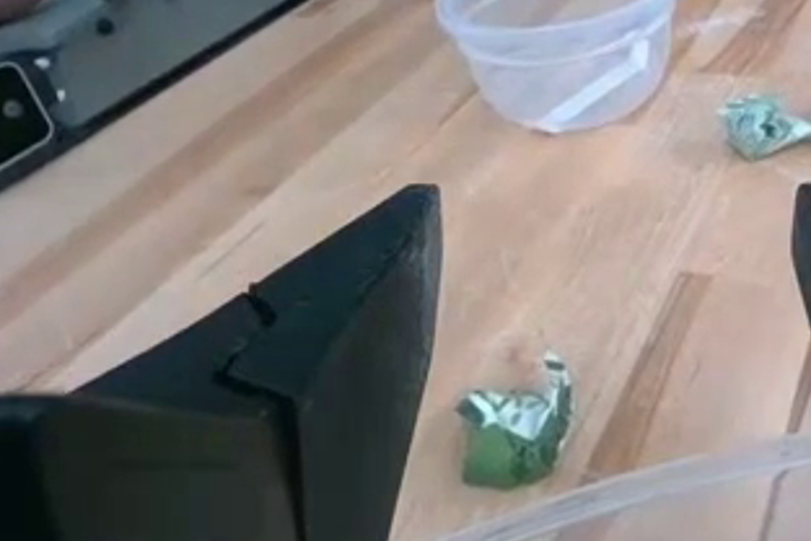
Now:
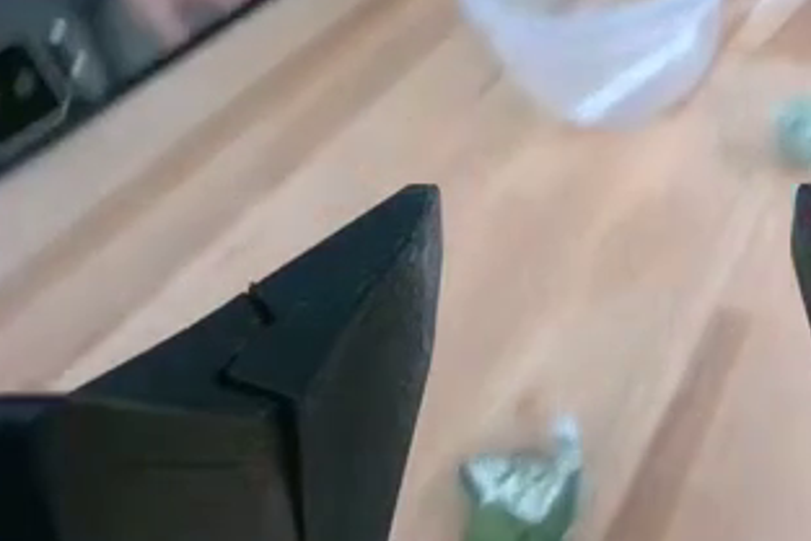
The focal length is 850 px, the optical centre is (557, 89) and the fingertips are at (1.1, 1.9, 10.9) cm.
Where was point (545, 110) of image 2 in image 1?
[516, 119]
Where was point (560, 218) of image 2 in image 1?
[535, 207]
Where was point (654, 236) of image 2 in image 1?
[620, 219]
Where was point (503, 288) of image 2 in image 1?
[487, 268]
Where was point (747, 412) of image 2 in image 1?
[709, 353]
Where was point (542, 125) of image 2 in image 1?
[514, 132]
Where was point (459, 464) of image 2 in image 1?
[461, 398]
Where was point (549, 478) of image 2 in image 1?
[541, 405]
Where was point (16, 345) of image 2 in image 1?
[10, 346]
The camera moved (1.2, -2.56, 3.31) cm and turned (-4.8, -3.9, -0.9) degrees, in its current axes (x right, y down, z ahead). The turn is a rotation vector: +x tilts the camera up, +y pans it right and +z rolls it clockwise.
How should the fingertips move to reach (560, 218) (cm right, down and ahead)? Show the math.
In image 1: (535, 207)
Lens distortion: small
Without the rotation = (535, 207) rotated by (4.8, 3.9, 0.9) degrees = (592, 135)
Parallax in y = 135 − 218 = -83 px
Pixels from centre = 135 − 89 = 46 px
Depth = (focal length × move down − pixels from centre × move ahead) / parallax = (850 × (-2.56) − 46 × 3.31) / (-83) = (-2176 − 152.26) / (-83) = -2328.26 / (-83) = 28.1 cm
Right of the camera = (x − centre x) × depth / focal length = (560 − 557) × 28.1 / 850 = 0.1 cm
Down from the camera = (y − centre y) × depth / focal length = (218 − 89) × 28.1 / 850 = 4.3 cm
Offset = (right, down, depth) − fingertips = (0.1, 4.3, 28.1) − (1.1, 1.9, 10.9) = (-1.0, 2.4, 17.2) cm
Between the fingers? no
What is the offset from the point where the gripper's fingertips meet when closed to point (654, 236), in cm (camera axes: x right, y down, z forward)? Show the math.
In image 1: (620, 219)
Lens distortion: small
Without the rotation = (620, 219) rotated by (4.8, 3.9, 0.9) degrees = (676, 149)
Parallax in y = 149 − 236 = -87 px
Pixels from centre = 149 − 89 = 60 px
Depth = (focal length × move down − pixels from centre × move ahead) / parallax = (850 × (-2.56) − 60 × 3.31) / (-87) = (-2176 − 198.6) / (-87) = -2374.6 / (-87) = 27.3 cm
Right of the camera = (x − centre x) × depth / focal length = (654 − 557) × 27.3 / 850 = 3.1 cm
Down from the camera = (y − centre y) × depth / focal length = (236 − 89) × 27.3 / 850 = 4.7 cm
Offset = (right, down, depth) − fingertips = (3.1, 4.7, 27.3) − (1.1, 1.9, 10.9) = (2.0, 2.8, 16.4) cm
Between the fingers? no
